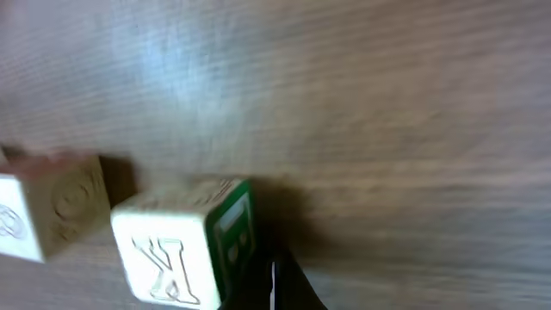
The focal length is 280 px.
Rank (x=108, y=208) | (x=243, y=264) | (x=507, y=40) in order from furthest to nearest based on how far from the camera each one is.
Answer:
1. (x=108, y=208)
2. (x=243, y=264)
3. (x=507, y=40)

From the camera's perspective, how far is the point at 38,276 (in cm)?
15.0

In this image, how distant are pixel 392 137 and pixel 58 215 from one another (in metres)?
0.11

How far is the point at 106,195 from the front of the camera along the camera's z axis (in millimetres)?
113

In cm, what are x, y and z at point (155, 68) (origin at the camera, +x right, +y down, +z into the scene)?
(-3.9, -2.9, 9.3)

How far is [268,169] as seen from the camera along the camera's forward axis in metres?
0.09

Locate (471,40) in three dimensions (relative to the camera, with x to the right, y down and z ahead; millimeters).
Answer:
(47, -27, 65)

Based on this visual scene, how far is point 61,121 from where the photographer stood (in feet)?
0.37

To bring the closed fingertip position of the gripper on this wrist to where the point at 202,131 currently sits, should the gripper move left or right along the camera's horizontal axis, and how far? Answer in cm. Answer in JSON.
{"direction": "left", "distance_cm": 2.3}

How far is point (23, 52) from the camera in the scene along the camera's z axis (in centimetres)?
10.9

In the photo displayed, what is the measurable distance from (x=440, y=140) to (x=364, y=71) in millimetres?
27

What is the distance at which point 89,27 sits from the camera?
97mm

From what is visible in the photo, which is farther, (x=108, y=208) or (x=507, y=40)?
(x=108, y=208)

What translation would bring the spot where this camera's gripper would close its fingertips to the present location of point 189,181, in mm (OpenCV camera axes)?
(-30, -25, 6)

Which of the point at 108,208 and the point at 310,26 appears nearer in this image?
the point at 310,26

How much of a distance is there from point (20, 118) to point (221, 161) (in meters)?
0.10

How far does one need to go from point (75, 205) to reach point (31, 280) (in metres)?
0.10

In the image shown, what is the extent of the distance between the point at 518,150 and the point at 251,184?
73 millimetres

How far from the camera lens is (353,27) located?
72 millimetres

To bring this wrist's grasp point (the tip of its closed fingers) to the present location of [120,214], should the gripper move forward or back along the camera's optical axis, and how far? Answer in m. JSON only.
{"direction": "back", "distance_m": 0.019}

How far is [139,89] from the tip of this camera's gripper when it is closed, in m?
0.07

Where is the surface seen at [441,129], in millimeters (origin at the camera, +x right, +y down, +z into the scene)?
(44, -6, 72)

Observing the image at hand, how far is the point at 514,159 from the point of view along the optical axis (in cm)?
6.9

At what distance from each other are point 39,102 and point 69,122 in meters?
0.02

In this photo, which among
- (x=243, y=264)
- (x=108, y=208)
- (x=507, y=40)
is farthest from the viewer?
(x=108, y=208)

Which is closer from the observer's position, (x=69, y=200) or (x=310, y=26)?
(x=310, y=26)

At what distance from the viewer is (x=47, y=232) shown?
9.2cm
